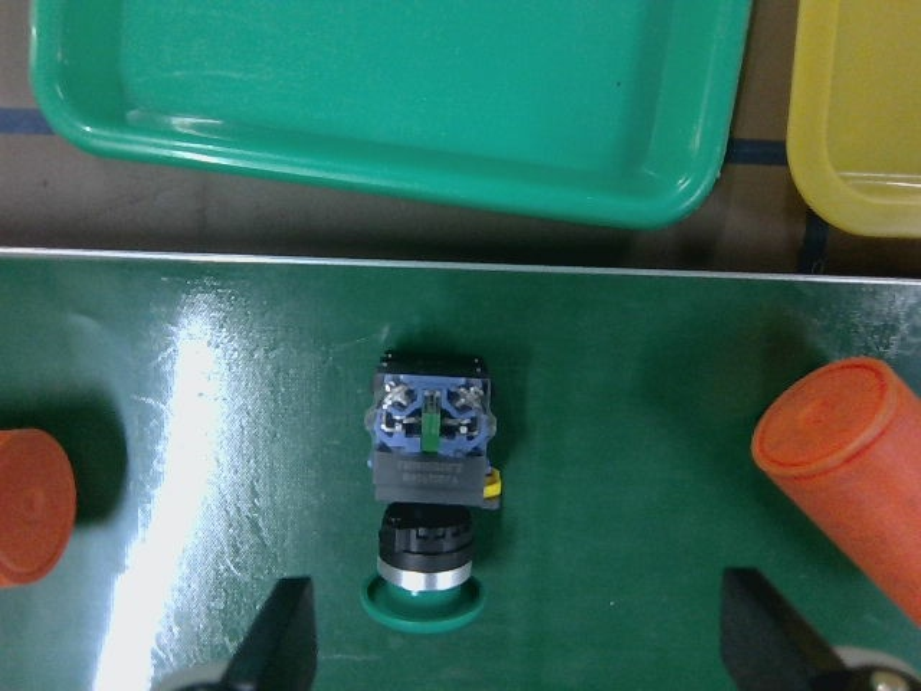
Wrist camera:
Left/right offset of the plain orange cylinder at (36, 474) with respect to the end effector, in cm? Use signs: + is left.
14.0
Is the green tray at (557, 108) positioned to the left or right of the gripper in this frame?
right
Distance the end effector must still advance to come level with the green tray at (557, 108), in cm?
11.9
